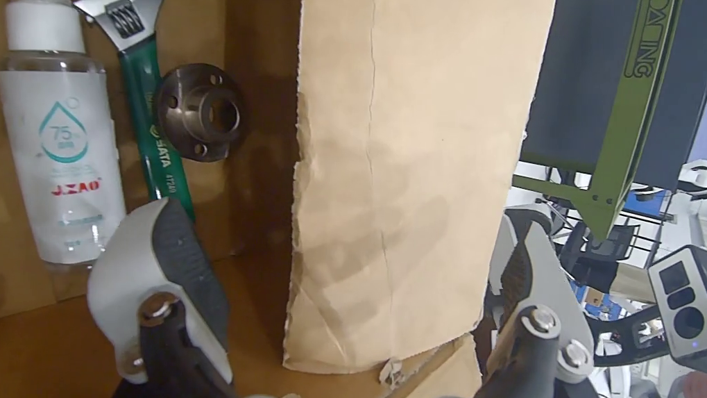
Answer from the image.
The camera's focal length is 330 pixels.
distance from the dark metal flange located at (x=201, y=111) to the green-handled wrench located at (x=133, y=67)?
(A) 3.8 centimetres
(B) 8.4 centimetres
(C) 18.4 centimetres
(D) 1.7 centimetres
(A) 3.8 centimetres
